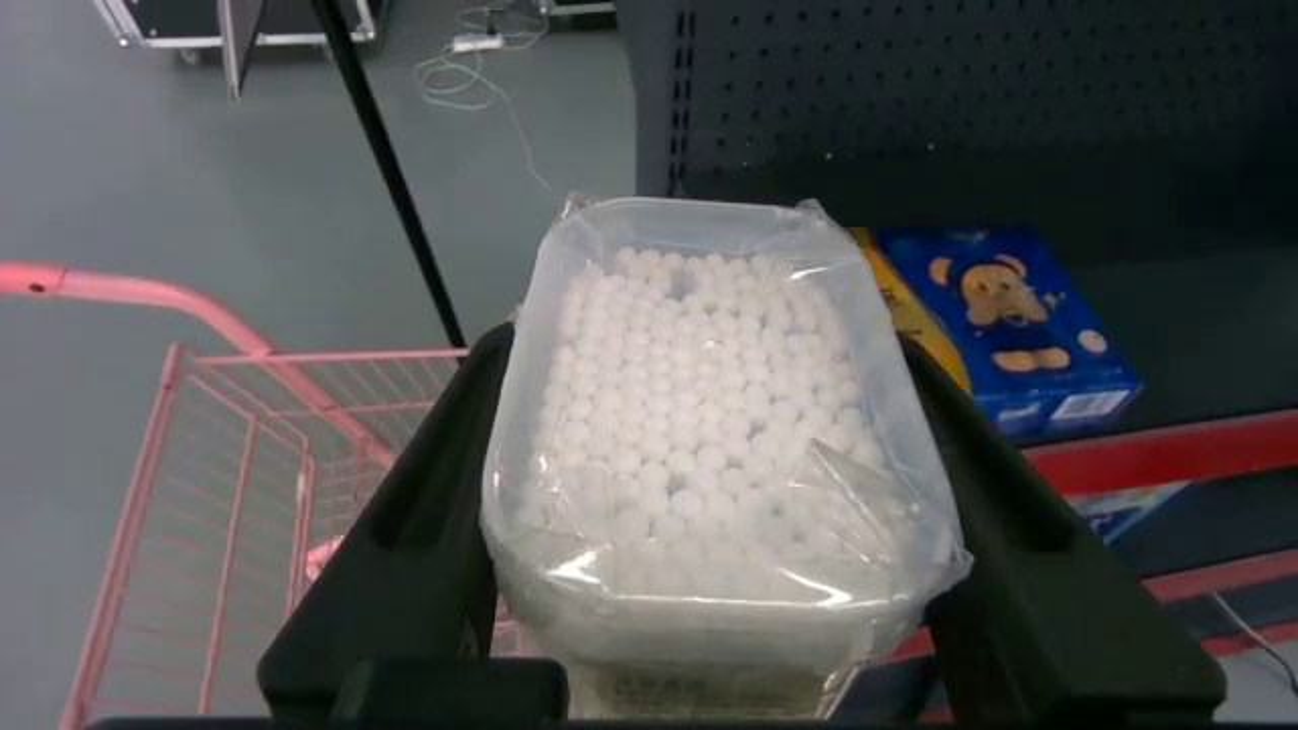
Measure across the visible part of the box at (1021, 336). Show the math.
Real size ≈ 16.7 cm
Endpoints: (915, 229), (1108, 423)
Apparent size = √((1108 - 915)² + (423 - 229)²) = 274 px
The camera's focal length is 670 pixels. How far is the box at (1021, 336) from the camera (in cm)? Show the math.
Depth = focal length · real size / apparent size = 670 · 16.7 / 274 = 40.8 cm
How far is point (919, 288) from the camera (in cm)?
41.8
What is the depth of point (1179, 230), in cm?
55.5
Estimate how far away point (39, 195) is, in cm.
186.8
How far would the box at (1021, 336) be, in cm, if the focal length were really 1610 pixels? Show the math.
Depth = focal length · real size / apparent size = 1610 · 16.7 / 274 = 98.1 cm
